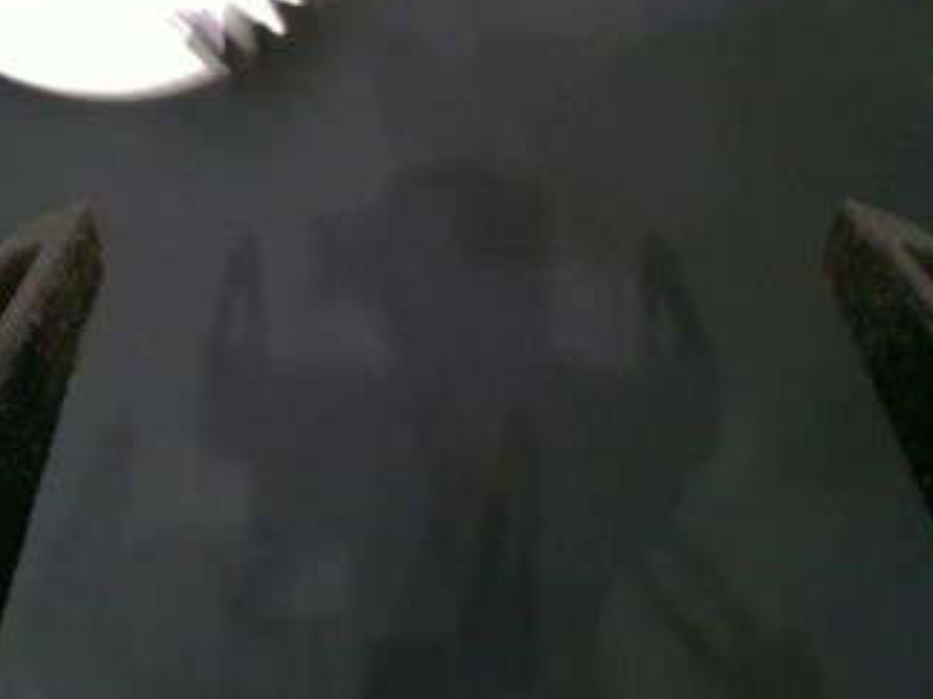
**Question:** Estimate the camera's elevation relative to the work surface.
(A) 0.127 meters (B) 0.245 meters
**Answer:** (B) 0.245 meters

